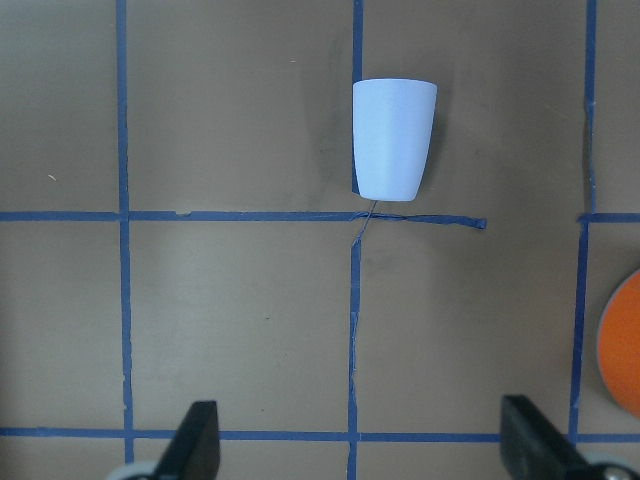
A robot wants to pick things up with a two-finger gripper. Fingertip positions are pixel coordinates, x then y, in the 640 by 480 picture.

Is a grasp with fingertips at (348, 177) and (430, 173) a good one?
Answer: Yes

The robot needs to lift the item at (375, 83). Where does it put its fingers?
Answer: [[345, 139], [434, 147]]

